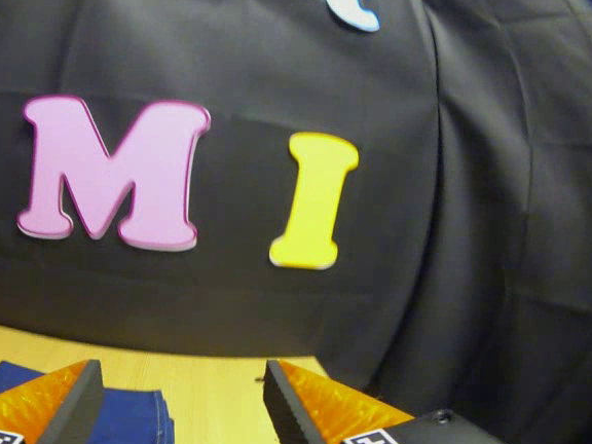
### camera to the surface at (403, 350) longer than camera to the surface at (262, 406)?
Yep

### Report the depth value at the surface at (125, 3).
Maybe 485 millimeters.

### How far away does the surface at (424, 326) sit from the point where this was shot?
Around 784 millimeters.

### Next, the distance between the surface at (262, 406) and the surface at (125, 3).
Somewhere around 999 millimeters.

